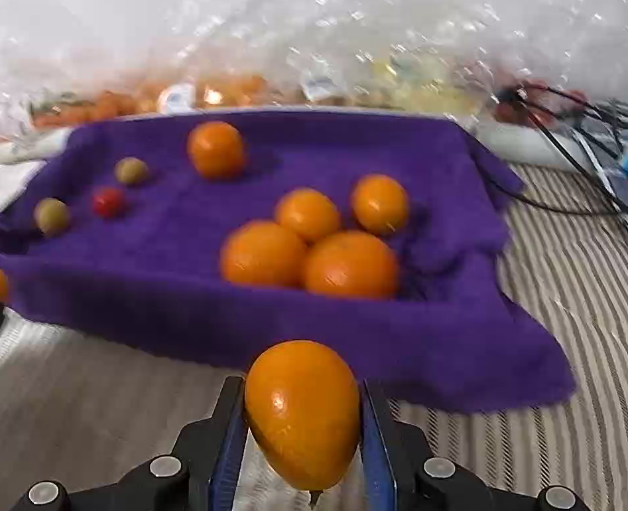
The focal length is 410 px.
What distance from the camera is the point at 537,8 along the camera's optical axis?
30.6 cm

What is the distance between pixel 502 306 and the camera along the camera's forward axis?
14.6cm

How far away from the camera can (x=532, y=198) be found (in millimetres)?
270

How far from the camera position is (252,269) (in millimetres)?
182

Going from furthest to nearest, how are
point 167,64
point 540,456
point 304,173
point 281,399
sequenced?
point 167,64, point 304,173, point 540,456, point 281,399

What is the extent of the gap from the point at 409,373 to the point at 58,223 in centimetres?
25.4

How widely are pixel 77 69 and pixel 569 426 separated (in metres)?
0.583

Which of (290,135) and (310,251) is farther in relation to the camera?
(290,135)

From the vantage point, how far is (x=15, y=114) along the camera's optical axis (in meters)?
0.367

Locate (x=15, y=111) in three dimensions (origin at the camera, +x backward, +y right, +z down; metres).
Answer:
(-0.365, -0.346, -0.178)

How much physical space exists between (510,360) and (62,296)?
0.212m

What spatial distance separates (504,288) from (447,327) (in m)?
0.082

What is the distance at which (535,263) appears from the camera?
0.215m

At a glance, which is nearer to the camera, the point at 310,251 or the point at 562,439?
the point at 562,439

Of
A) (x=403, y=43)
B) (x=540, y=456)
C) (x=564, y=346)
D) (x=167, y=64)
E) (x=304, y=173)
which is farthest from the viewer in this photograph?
(x=167, y=64)

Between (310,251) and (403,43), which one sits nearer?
(310,251)

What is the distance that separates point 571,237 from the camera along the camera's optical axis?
0.771ft

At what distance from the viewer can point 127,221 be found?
26.6 centimetres

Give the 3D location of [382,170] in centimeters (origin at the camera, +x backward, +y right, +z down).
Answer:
(-28.6, 4.9, -6.1)

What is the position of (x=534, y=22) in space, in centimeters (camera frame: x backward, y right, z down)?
(-30.8, 21.4, -22.9)

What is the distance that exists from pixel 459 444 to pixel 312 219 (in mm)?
127

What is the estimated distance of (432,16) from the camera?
32.5 centimetres
